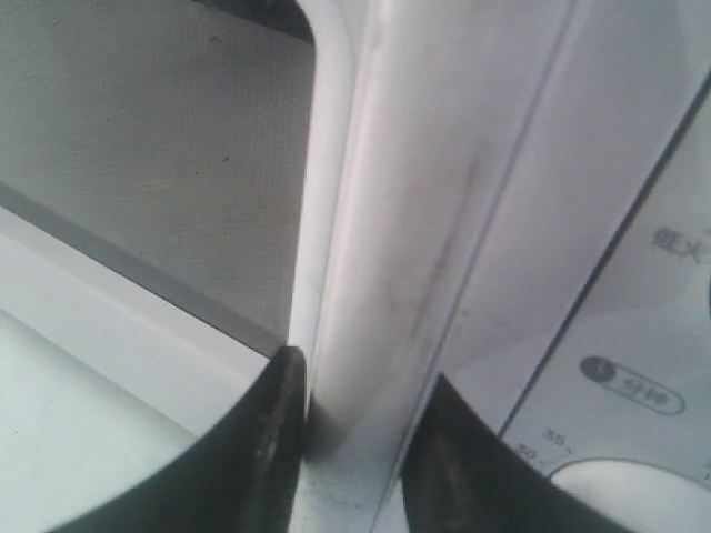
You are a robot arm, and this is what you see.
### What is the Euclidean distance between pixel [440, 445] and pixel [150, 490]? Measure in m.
About 0.040 metres

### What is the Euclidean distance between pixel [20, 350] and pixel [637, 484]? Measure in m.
About 0.283 metres

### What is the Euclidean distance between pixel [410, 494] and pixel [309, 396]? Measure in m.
About 0.026 metres

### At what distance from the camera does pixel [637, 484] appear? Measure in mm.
About 135 millimetres

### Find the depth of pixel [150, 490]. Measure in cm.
About 6.5 centimetres

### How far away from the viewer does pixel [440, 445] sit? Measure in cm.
About 8.1 centimetres

